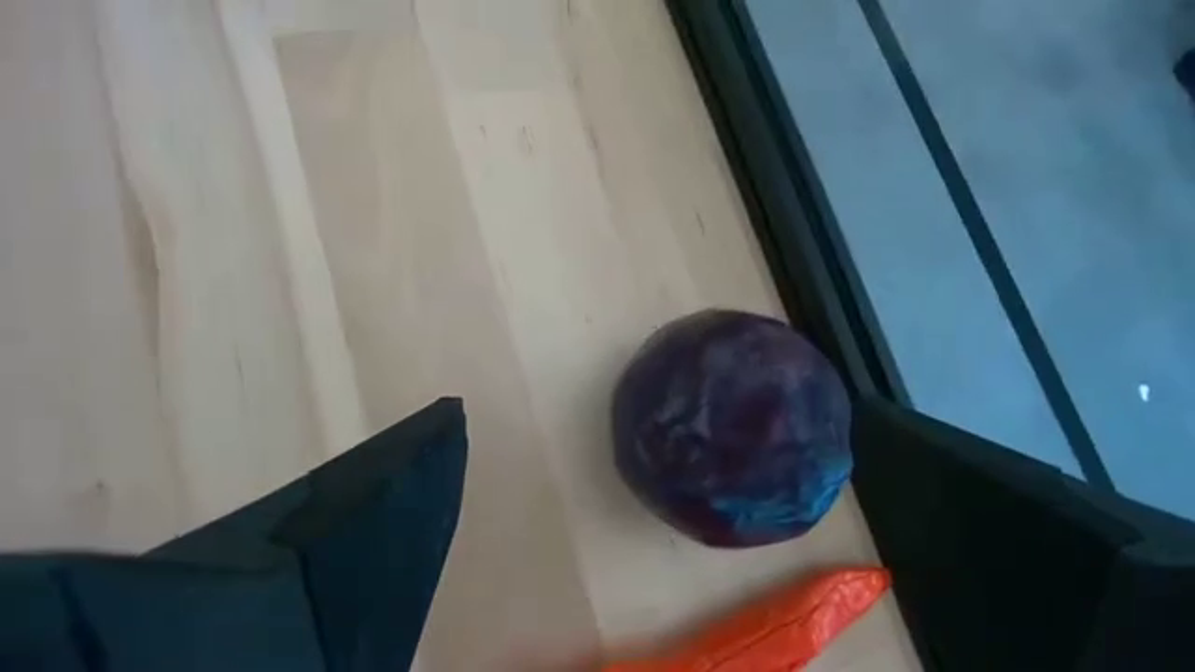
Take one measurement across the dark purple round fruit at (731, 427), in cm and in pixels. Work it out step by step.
Physical size ≈ 6.2 cm
Opposite edges: (724, 311), (739, 546)
Size in the image = √((739 − 724)² + (546 − 311)²) = 235 px
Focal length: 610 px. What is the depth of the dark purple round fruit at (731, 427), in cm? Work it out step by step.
Distance from the camera = focal length × physical size / size in the image = 610 × 6.2 / 235 = 16.1 cm
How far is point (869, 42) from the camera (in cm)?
146.5
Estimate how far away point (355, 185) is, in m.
0.185
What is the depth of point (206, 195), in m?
0.172
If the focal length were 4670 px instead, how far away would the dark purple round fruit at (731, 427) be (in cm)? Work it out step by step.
Distance from the camera = focal length × physical size / size in the image = 4670 × 6.2 / 235 = 123.2 cm
